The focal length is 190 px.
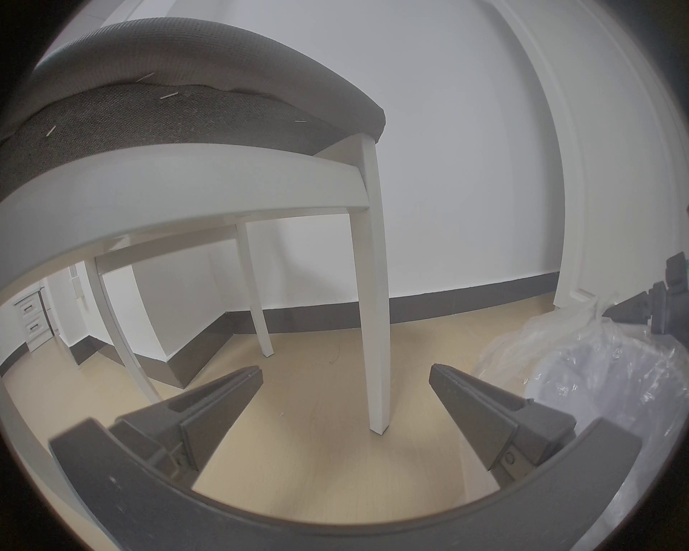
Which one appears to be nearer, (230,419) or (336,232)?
(230,419)

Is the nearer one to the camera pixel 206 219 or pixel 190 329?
pixel 206 219

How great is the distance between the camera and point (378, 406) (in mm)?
226

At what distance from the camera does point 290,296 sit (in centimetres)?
56.1

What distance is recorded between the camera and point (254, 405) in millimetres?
318

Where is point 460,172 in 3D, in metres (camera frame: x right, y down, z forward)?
(0.342, -0.303, 0.448)

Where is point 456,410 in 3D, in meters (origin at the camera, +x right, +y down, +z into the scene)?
(0.047, 0.057, 0.059)

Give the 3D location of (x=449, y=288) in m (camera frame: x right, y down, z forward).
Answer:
(0.338, 0.042, 0.551)

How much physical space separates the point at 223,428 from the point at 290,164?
0.140 metres

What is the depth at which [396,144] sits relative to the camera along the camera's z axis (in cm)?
43.4

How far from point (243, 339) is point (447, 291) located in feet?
2.292

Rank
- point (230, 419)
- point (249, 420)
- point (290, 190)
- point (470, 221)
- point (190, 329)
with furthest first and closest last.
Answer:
point (470, 221) > point (190, 329) > point (249, 420) > point (290, 190) > point (230, 419)

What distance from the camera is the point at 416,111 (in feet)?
1.317

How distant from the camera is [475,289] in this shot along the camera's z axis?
0.548 m

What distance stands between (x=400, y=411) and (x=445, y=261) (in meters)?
0.433

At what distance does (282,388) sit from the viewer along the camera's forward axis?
367 millimetres

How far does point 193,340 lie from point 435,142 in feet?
2.908

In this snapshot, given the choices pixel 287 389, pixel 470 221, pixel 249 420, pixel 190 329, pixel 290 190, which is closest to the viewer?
pixel 290 190

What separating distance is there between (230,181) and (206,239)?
0.361 meters

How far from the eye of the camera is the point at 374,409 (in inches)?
9.11

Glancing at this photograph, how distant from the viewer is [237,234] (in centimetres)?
38.5

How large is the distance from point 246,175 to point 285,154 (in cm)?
3.0
